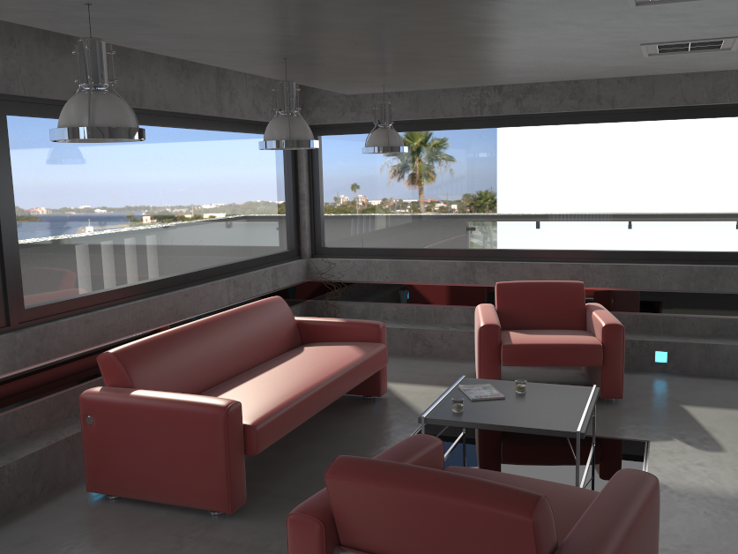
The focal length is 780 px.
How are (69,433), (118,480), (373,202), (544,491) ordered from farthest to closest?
(373,202), (69,433), (118,480), (544,491)

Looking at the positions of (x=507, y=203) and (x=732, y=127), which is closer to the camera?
(x=732, y=127)

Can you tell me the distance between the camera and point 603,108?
24.8 ft

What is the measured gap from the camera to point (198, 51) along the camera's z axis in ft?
15.1

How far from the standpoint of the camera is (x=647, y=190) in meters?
7.69

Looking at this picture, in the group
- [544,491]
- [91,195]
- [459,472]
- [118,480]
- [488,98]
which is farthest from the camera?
[488,98]

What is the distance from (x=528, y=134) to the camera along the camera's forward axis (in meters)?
8.03

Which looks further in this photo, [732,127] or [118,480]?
[732,127]

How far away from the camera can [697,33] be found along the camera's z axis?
444 cm

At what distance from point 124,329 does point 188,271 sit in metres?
1.15

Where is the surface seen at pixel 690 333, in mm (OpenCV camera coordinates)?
(3102, 549, 7532)

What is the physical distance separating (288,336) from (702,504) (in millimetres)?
3440

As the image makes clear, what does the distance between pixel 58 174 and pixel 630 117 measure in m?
5.23

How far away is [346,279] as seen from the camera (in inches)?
345

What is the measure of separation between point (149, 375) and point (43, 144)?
180 cm

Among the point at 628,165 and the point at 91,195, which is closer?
the point at 91,195

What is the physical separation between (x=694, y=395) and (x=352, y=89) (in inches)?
154

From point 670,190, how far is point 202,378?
193 inches

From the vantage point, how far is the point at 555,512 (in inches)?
126

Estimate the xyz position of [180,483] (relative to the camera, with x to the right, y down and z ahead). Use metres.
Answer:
(-1.08, 1.18, 4.44)

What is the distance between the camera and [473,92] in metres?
7.99

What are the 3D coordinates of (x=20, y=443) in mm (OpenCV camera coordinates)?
(-2178, 1040, 4864)

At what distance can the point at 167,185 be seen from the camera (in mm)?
6665
